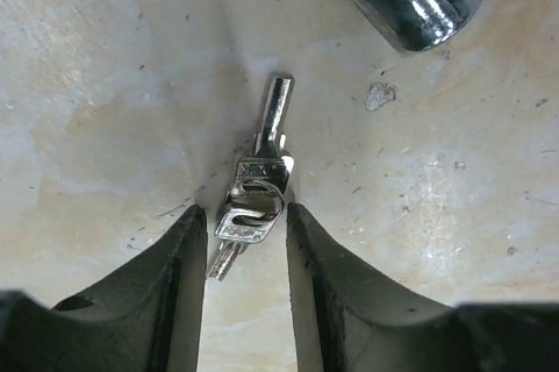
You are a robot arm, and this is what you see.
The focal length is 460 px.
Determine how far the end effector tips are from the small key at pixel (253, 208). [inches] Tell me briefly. The small key at pixel (253, 208) is located 0.2 inches from the end effector's fingertips.
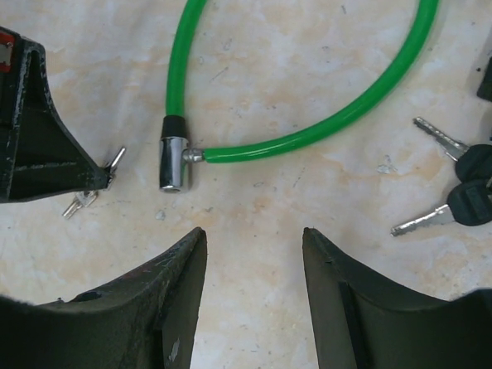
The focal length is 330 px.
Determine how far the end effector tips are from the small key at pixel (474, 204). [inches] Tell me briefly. The small key at pixel (474, 204) is located 5.0 inches from the end effector's fingertips.
